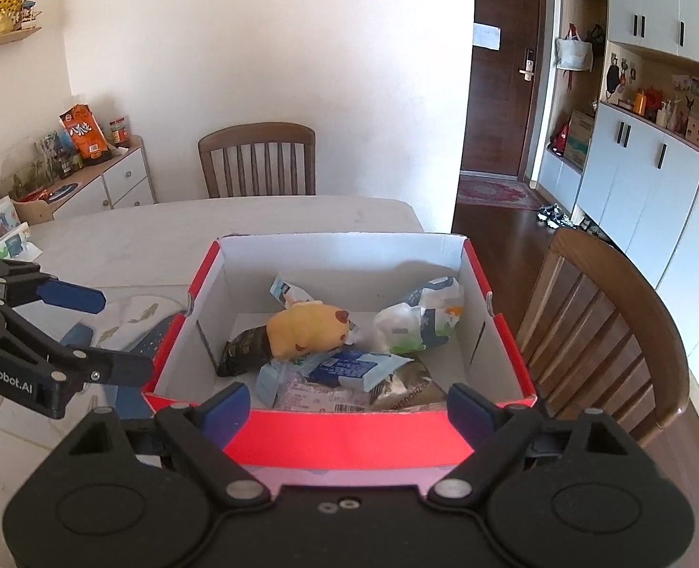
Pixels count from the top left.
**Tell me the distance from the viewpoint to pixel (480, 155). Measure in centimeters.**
279.8cm

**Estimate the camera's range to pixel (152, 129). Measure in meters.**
1.175m

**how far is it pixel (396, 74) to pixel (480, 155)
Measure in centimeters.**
200.3cm

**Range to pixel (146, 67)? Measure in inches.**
39.7in

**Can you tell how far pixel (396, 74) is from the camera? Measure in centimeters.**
108.8cm

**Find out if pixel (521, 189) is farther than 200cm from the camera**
yes

